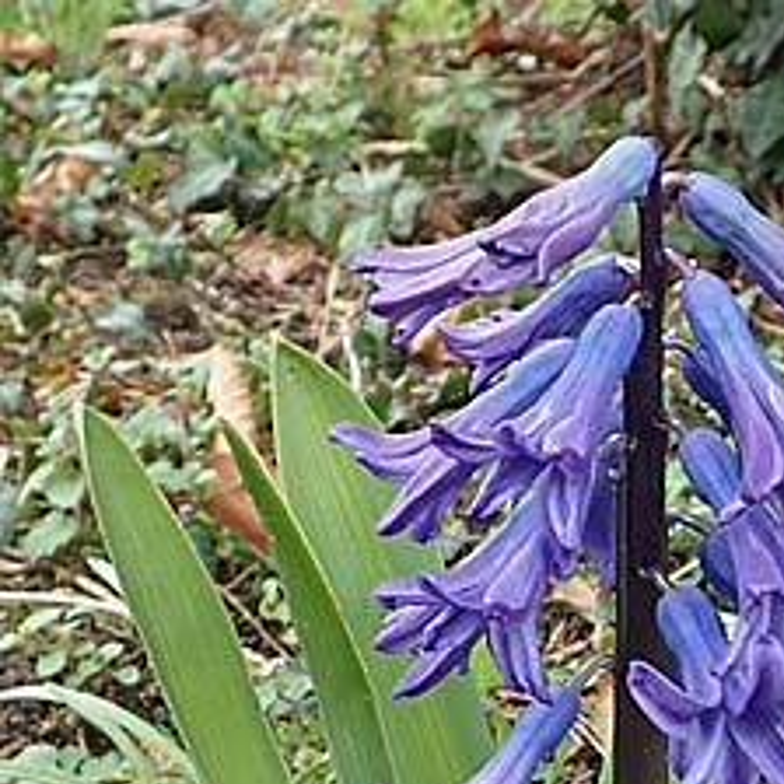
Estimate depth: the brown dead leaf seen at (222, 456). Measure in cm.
103.4 cm
